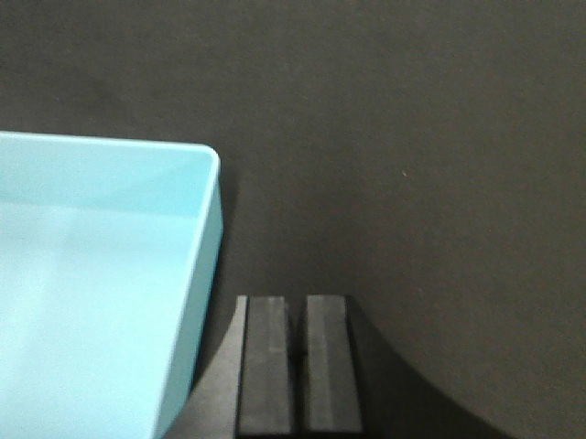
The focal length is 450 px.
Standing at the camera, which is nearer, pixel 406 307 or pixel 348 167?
pixel 406 307

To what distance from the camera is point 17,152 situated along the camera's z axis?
35.2cm

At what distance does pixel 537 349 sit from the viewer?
0.357 m

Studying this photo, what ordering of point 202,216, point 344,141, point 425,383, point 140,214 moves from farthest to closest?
1. point 344,141
2. point 140,214
3. point 202,216
4. point 425,383

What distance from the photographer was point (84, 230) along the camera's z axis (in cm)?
40.1

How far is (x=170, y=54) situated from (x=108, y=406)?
1.240 feet

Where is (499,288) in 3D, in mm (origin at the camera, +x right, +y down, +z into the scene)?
(173, 70, 382)

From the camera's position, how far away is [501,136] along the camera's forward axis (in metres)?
0.461

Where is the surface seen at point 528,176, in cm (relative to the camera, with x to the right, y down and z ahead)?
(22.6, -2.8, 43.7)

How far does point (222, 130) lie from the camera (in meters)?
0.470

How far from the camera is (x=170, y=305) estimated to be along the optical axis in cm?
36.6

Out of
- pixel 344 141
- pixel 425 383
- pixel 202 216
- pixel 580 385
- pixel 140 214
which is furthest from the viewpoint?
pixel 344 141

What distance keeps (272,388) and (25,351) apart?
0.346 meters

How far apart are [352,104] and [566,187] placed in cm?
22.1

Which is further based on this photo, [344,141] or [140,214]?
[344,141]

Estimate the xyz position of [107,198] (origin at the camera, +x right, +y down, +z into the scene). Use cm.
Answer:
(-16.1, -0.6, 39.6)

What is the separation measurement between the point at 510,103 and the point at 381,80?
0.450ft

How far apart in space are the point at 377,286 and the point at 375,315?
0.024m

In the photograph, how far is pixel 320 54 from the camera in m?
0.523

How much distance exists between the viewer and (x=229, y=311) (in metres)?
0.377

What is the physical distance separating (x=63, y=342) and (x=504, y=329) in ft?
1.137

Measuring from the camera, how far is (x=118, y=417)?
330 mm

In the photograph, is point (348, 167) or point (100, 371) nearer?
point (100, 371)
